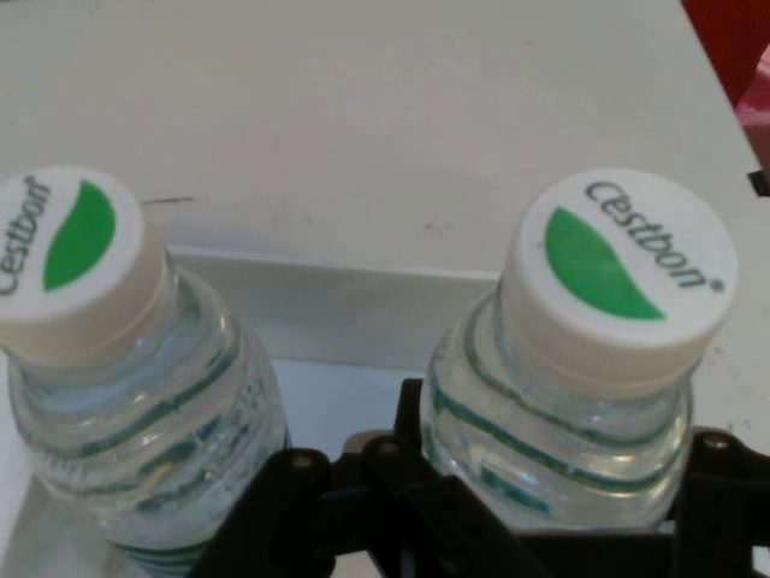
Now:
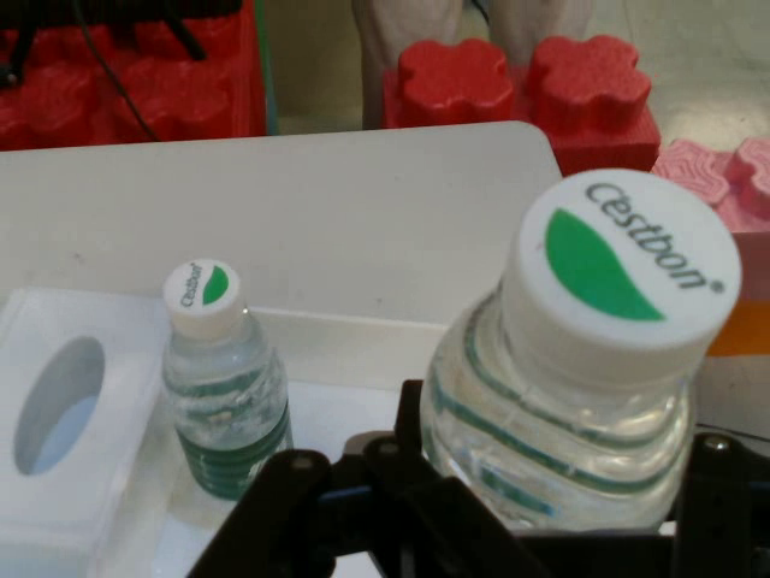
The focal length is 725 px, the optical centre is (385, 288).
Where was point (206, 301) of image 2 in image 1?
[56, 277]
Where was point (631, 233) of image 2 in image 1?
moved
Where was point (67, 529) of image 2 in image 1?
out of view
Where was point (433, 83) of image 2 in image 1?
out of view
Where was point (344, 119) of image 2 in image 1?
out of view
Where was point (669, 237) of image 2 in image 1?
moved
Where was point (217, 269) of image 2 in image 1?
[87, 189]
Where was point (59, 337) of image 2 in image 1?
out of view
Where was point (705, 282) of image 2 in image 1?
moved
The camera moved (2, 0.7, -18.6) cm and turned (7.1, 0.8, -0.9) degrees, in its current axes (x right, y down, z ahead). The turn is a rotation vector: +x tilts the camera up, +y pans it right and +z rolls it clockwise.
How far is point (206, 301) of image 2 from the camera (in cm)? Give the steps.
In image 1: (56, 277)
Lens distortion: small
With the camera's turn undone = (56, 277) rotated by (-7.1, -0.8, 0.9) degrees = (41, 362)
Parallax in x = 41 - 206 = -165 px
Pixels from centre = 41 - 385 = -344 px
Depth = (focal length × move right - pixels from centre × move ahead) / parallax = (725 × 2 - (-344) × (-18.6)) / (-165) = (1450 - 6398.4) / (-165) = -4948.4 / (-165) = 30.0 cm
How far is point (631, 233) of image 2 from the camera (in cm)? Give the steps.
In image 1: it moved, so can't triangulate
Estimated depth ≈ 11.9 cm
